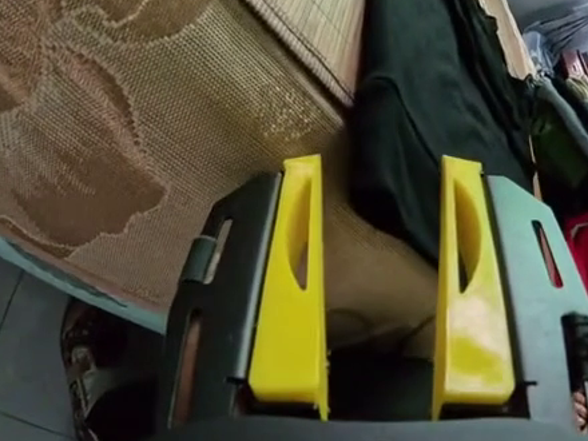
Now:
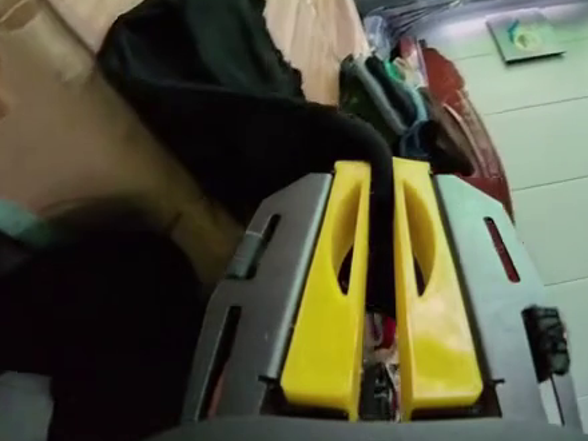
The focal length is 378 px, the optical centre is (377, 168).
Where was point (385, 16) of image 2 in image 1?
[543, 31]
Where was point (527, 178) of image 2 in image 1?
out of view
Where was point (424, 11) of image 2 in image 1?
[582, 21]
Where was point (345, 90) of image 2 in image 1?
[537, 115]
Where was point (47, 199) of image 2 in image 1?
hidden
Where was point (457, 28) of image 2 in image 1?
out of view
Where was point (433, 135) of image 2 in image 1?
out of view
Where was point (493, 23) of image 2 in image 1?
out of view
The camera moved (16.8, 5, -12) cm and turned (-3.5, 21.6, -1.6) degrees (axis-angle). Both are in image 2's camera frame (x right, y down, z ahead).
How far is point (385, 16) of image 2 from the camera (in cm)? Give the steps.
In image 1: (543, 31)
Lens distortion: too large to triangulate
Depth by eye ≈ 277.8 cm
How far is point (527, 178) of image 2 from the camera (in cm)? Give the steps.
In image 1: out of view, so can't triangulate
Depth by eye ≈ 213.1 cm
